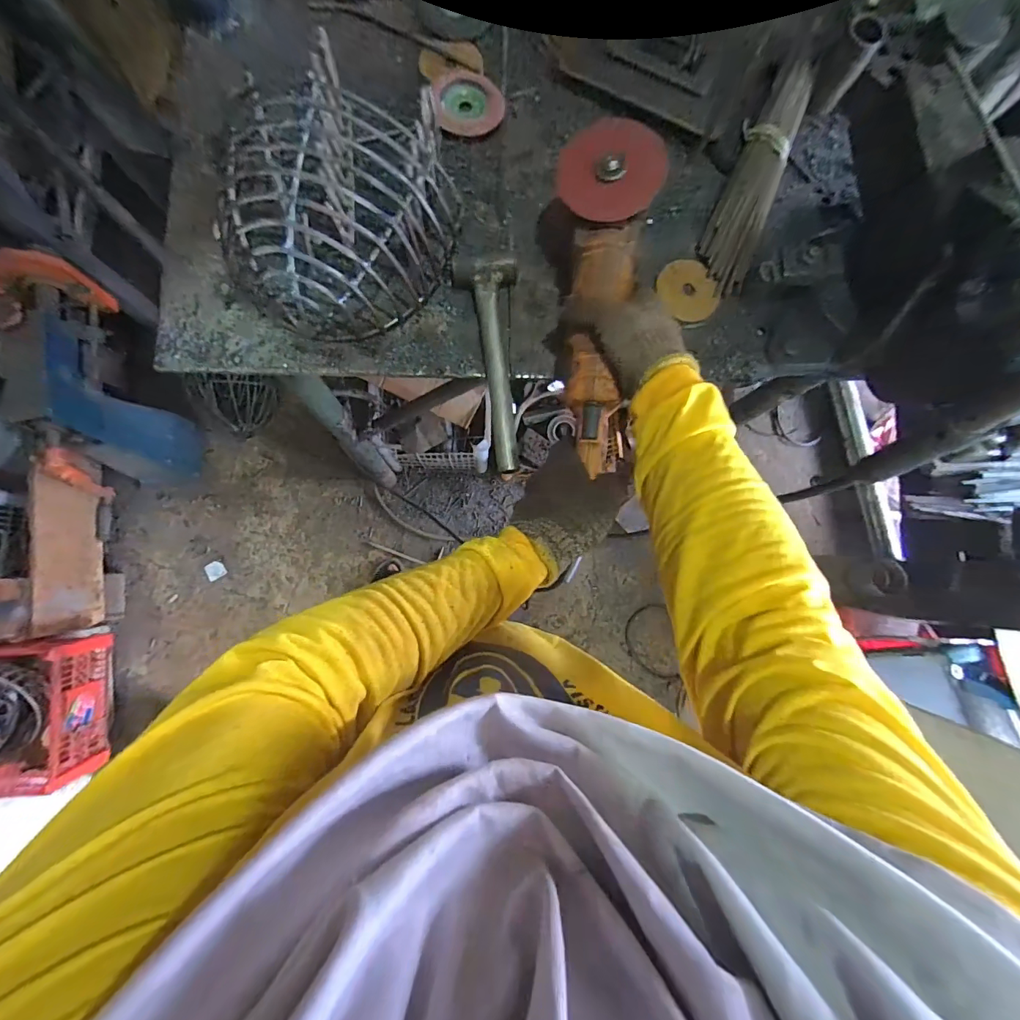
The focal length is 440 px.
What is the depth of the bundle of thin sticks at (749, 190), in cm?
50.9
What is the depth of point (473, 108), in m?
0.511
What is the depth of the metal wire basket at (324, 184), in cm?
43.1
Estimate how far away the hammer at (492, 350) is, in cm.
47.4
